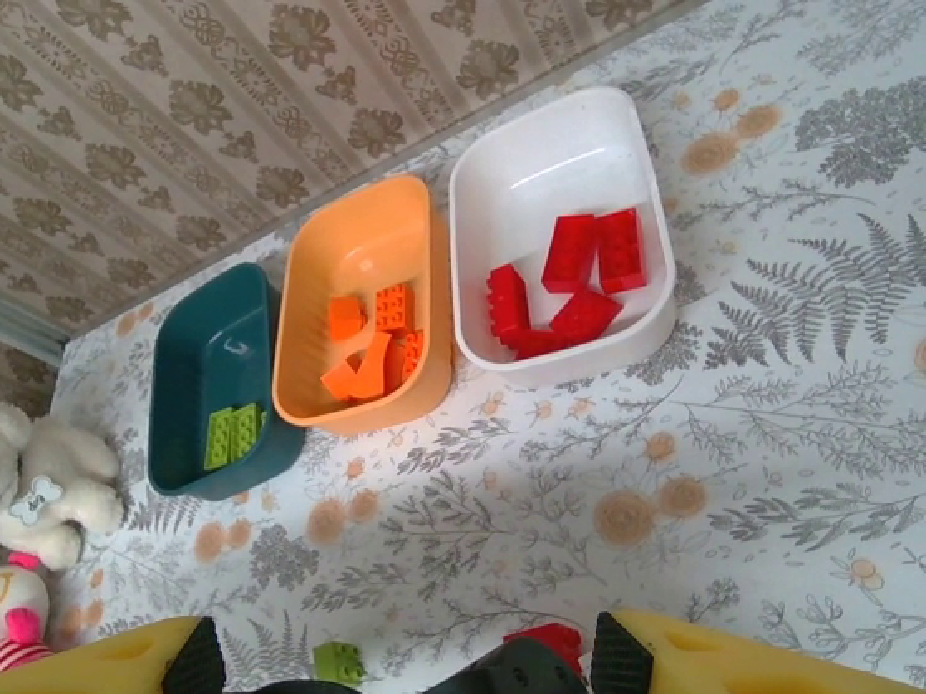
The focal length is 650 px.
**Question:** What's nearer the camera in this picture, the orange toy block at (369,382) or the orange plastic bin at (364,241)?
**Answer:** The orange toy block.

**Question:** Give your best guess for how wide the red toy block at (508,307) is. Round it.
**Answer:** 3 cm.

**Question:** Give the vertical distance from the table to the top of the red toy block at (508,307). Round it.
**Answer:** 3 cm.

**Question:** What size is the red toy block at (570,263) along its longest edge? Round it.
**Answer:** 7 cm.

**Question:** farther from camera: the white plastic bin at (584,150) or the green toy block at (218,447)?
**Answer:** The green toy block.

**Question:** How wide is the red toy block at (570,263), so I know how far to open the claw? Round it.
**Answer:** 4 cm.

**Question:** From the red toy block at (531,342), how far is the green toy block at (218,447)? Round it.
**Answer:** 35 cm.

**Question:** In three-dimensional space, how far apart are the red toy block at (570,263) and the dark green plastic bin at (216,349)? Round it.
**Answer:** 43 cm.

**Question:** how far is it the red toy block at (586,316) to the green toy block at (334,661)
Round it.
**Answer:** 32 cm.

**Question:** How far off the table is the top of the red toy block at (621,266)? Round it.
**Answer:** 3 cm.

